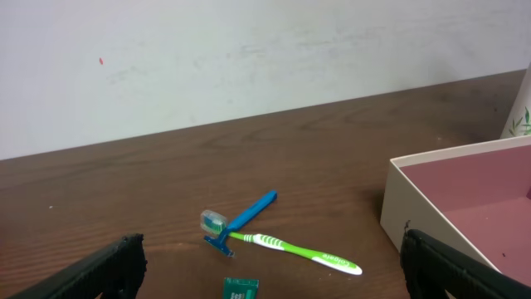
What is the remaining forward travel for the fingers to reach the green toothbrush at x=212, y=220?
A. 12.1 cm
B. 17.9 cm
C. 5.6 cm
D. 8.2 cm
B
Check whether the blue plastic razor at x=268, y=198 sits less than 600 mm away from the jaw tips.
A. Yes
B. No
A
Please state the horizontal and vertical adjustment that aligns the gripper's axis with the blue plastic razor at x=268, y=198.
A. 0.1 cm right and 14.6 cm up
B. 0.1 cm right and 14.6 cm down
B
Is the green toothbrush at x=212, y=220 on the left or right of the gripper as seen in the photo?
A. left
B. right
A
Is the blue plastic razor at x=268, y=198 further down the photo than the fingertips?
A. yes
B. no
B
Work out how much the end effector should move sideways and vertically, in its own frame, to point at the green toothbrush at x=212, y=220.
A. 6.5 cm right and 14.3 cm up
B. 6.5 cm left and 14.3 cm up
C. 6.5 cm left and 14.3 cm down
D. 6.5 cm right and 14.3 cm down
C
